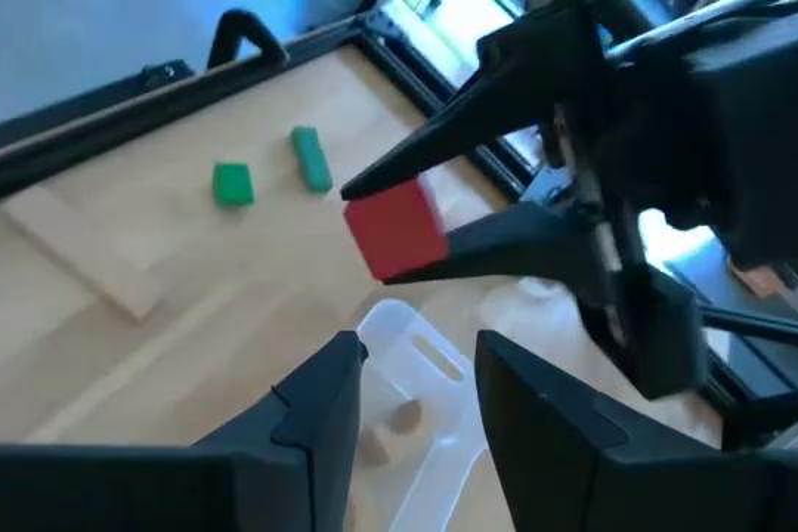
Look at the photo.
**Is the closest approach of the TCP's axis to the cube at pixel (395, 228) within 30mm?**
Yes.

